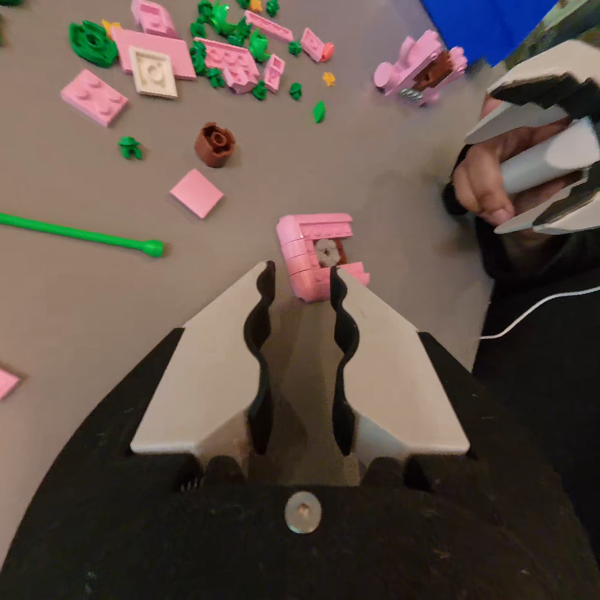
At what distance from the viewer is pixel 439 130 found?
29.7cm

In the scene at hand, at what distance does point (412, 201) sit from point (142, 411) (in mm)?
236

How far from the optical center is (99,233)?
4.50 inches

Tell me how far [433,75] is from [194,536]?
1.062ft

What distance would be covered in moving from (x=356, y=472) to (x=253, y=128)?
7.43 inches

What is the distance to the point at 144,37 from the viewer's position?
0.453 feet

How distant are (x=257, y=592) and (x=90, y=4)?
0.675 ft

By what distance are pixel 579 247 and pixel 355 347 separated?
1.000 feet

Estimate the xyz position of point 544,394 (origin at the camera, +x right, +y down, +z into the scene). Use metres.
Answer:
(0.164, 0.063, 0.206)

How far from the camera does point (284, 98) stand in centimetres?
18.8

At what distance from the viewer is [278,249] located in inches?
6.38

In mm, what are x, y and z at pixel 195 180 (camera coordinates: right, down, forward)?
(-46, -53, 138)

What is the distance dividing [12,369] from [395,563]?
115mm

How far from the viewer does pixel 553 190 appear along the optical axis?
8.10 inches

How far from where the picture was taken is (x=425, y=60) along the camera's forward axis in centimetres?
22.7

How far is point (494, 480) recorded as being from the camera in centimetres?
5.7

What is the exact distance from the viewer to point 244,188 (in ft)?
0.520

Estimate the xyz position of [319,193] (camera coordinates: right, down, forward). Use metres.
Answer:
(0.012, -0.064, 0.188)
